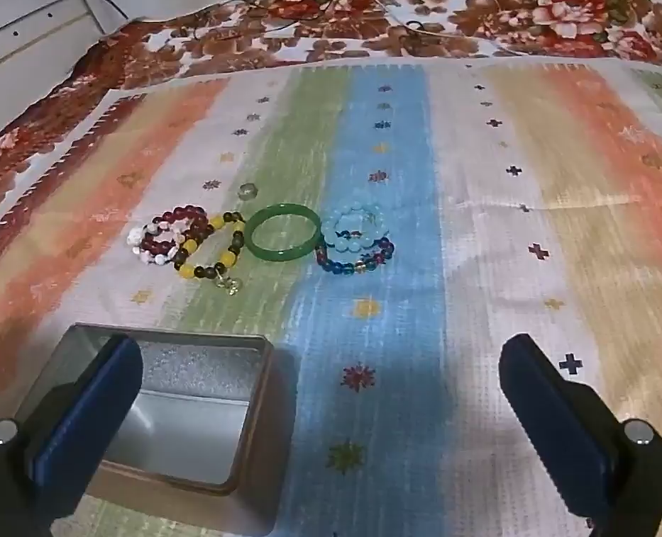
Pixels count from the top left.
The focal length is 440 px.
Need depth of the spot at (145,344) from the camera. Roughly 25.6 cm
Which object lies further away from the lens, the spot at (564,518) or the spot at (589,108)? The spot at (589,108)
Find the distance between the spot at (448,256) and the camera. Roughly 35.1 cm
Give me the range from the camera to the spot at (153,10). Roughly 109.9 cm
